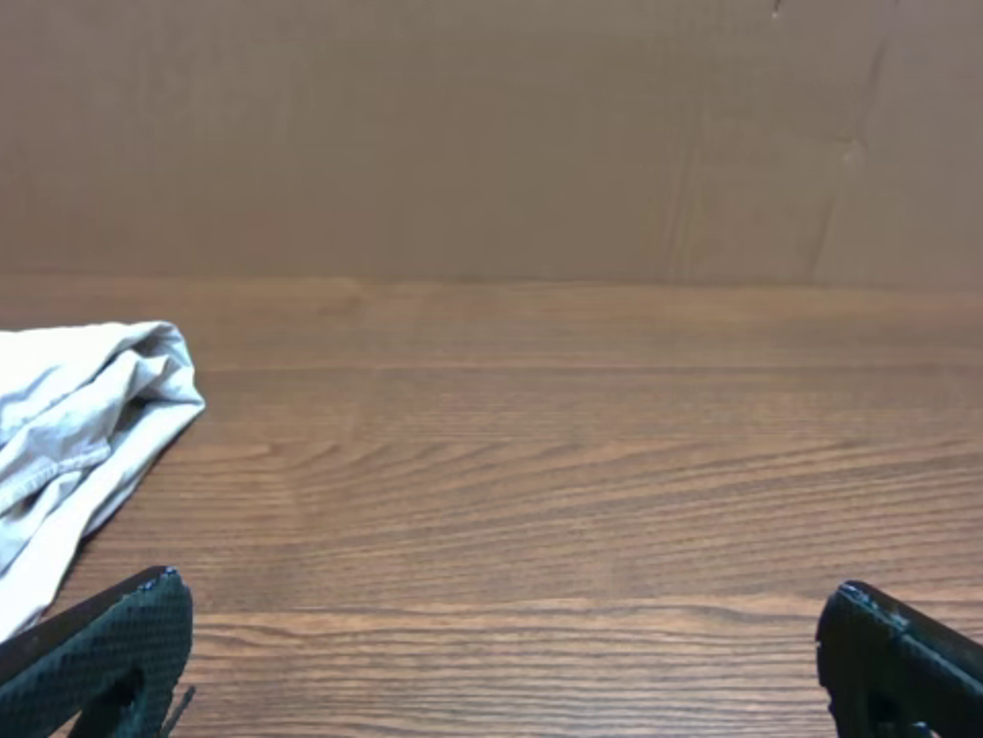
gripper has to go left to reach the pale cloth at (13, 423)? Reply YES or NO.
YES
How far ahead along the tool axis is the pale cloth from the TCP, in millimetres?
194 mm
